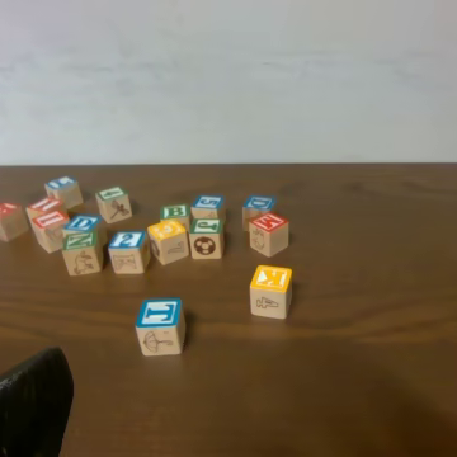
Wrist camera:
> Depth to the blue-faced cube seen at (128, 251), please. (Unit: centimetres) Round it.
38 cm.
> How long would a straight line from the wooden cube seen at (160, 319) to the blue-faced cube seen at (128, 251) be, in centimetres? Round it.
10 cm.
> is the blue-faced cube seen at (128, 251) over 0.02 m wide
Yes.
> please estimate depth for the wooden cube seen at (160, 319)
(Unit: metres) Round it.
0.30 m.
